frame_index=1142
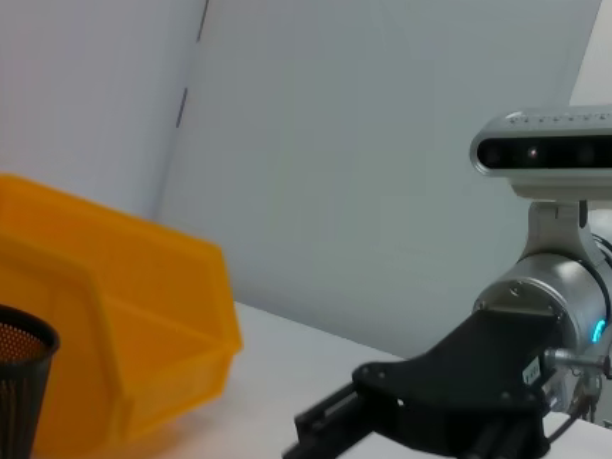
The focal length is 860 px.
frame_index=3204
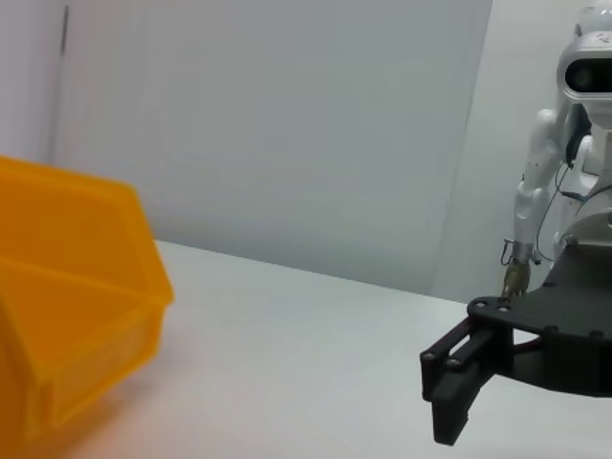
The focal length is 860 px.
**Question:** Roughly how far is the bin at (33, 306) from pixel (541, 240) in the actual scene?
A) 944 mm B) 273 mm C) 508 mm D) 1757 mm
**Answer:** D

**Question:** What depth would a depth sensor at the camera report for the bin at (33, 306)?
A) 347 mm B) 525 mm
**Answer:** B

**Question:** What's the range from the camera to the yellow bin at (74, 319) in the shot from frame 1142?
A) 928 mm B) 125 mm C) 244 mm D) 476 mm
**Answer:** D

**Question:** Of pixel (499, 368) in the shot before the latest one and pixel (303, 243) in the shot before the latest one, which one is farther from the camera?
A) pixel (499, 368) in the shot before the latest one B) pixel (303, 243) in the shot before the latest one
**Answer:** B

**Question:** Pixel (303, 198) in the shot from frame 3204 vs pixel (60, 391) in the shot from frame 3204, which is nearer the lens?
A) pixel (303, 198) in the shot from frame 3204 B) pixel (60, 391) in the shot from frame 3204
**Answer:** B

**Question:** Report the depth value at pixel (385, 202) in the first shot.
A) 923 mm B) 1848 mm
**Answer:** A

